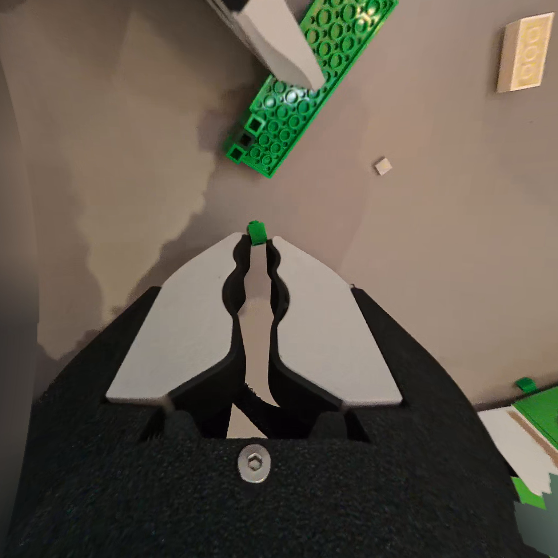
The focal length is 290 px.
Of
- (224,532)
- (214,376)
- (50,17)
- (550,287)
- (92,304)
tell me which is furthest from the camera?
(550,287)

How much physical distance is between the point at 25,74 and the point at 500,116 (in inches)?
10.49

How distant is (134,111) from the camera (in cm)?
15.1

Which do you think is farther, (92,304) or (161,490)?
(92,304)

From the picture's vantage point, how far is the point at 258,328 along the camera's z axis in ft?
0.742

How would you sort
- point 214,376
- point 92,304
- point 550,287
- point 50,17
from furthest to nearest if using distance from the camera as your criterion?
point 550,287, point 92,304, point 50,17, point 214,376

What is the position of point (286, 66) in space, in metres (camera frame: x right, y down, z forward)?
(0.003, -0.089, 0.117)

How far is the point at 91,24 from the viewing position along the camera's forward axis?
131 millimetres

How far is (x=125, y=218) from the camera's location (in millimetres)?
176

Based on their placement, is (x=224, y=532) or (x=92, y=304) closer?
(x=224, y=532)

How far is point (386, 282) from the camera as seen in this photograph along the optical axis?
22.2 centimetres

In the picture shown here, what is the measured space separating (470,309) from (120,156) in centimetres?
27.0

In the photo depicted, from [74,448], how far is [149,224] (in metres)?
0.149

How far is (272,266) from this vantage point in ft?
0.403

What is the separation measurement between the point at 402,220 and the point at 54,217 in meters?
0.224

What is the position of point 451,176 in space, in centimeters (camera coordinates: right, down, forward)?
(10.9, -6.6, 19.2)

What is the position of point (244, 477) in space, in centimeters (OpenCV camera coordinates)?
(-0.6, 3.3, 5.0)

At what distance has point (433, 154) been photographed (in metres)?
0.184

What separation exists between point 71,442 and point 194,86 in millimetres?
166

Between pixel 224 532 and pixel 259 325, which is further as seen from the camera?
pixel 259 325

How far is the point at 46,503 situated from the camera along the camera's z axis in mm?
45

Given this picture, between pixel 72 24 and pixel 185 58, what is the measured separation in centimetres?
5.6

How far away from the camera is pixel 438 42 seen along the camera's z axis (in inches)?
6.18
